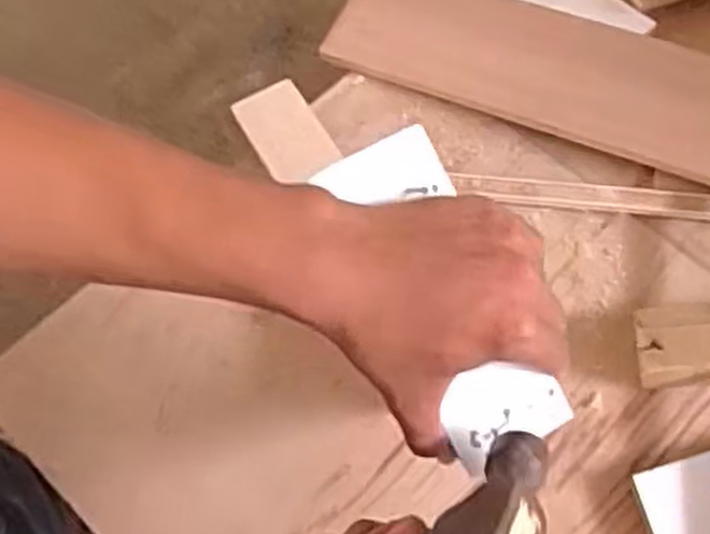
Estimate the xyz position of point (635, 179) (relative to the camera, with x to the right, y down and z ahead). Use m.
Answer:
(0.218, -0.068, 0.641)

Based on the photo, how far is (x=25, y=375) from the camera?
65.4 cm

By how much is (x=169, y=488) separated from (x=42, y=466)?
85mm

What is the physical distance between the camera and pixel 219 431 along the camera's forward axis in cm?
62.2

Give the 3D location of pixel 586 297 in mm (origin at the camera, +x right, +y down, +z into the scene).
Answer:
(172, 23, 617)

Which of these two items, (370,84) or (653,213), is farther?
(370,84)

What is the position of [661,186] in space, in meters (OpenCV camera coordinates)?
(0.236, -0.062, 0.634)

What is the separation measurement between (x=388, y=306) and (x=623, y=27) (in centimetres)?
43.4

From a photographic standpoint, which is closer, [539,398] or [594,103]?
[539,398]

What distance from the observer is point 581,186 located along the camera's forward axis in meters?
0.650

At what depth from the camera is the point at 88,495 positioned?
23.85 inches

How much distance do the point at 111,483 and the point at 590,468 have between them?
32.0 cm

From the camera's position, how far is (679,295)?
0.612m

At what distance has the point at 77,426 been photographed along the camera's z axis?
63.2 cm

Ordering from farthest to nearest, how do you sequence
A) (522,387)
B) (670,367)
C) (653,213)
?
1. (653,213)
2. (670,367)
3. (522,387)

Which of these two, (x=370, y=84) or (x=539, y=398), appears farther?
(x=370, y=84)

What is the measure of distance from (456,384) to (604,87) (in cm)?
35.3

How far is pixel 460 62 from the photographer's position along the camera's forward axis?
70.9cm

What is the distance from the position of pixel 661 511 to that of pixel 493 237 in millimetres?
255

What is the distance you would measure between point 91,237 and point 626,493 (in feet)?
1.216

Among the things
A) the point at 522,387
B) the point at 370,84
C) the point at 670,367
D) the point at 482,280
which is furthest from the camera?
the point at 370,84

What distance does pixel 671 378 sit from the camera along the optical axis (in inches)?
21.69

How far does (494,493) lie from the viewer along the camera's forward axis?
1.231 ft
